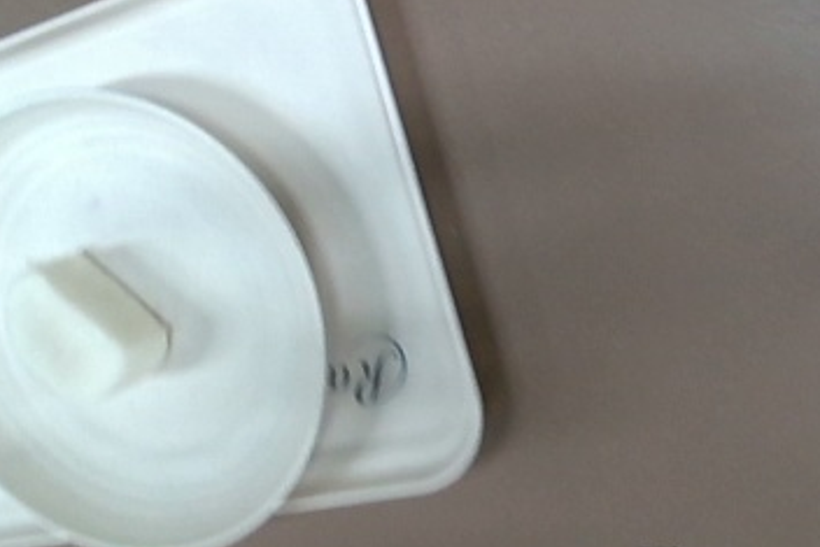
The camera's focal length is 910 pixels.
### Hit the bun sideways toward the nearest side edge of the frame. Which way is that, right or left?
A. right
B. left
B

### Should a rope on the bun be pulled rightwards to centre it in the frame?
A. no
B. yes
B

